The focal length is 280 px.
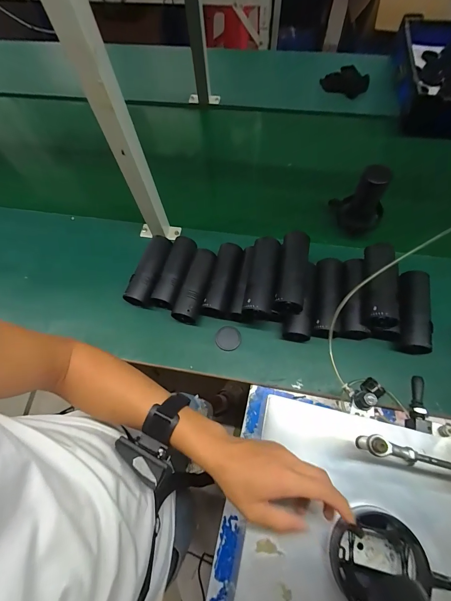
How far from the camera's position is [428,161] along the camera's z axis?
858 millimetres

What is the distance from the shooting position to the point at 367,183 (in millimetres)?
574

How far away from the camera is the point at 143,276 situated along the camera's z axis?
0.60m

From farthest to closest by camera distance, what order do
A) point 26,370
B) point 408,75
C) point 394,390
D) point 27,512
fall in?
point 408,75, point 394,390, point 26,370, point 27,512

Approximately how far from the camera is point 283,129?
3.471ft

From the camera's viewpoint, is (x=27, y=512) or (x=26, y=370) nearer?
(x=27, y=512)

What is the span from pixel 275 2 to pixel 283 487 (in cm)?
205.1

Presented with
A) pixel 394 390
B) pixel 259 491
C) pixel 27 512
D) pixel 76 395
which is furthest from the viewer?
pixel 394 390

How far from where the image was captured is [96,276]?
700 mm

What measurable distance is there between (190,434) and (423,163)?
103.9 cm

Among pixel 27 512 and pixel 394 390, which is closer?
pixel 27 512

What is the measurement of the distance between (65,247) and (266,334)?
1.810 ft

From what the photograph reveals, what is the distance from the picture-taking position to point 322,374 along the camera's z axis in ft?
1.77

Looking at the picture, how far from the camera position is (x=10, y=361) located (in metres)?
0.24

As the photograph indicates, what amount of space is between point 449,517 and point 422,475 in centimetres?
4.8

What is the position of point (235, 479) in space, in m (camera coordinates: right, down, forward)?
(0.011, 0.185, 0.290)

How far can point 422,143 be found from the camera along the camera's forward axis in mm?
877

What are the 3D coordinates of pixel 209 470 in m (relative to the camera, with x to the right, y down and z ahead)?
(-0.018, 0.182, 0.298)

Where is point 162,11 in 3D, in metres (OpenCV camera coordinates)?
(-0.335, -1.536, 1.485)

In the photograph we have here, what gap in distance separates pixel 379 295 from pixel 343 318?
0.07m

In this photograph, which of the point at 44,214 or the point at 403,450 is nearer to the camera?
the point at 403,450

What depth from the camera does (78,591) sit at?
22.2 cm

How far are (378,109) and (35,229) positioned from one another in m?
1.16
